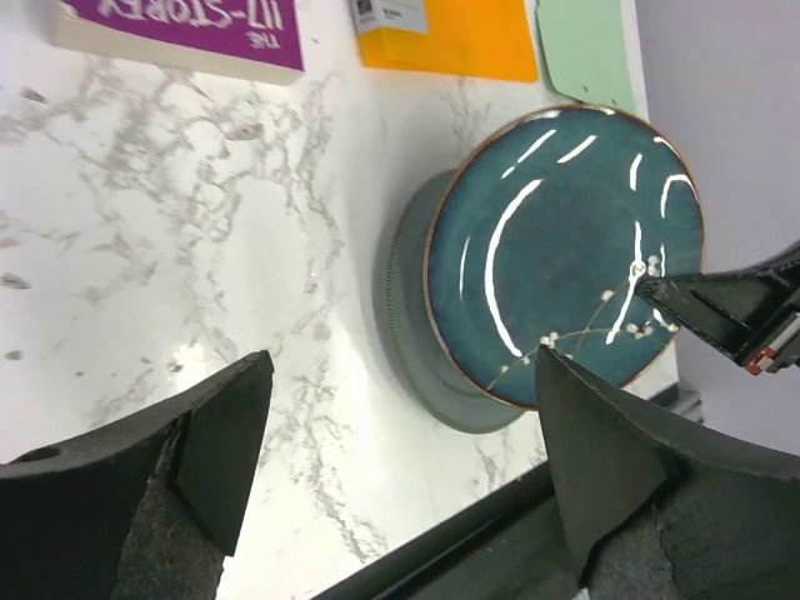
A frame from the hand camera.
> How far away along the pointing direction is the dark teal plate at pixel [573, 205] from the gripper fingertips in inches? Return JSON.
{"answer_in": 7.5}
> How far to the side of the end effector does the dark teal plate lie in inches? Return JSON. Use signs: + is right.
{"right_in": 4.7}
